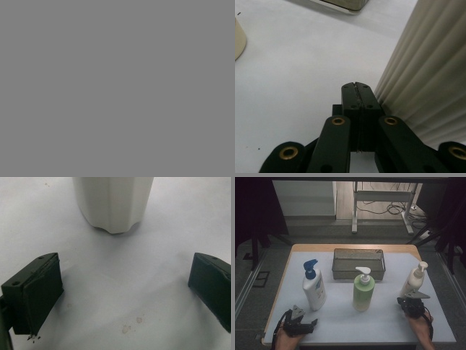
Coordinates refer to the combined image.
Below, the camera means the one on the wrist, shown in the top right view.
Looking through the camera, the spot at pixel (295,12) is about 20.1 cm away.
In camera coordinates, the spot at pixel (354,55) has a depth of 17.3 cm.
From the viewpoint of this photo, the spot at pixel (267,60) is 15.8 cm away.
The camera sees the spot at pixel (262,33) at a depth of 17.7 cm.
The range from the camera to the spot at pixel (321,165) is 4.9 cm.
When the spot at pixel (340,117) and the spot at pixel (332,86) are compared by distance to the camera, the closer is the spot at pixel (340,117).
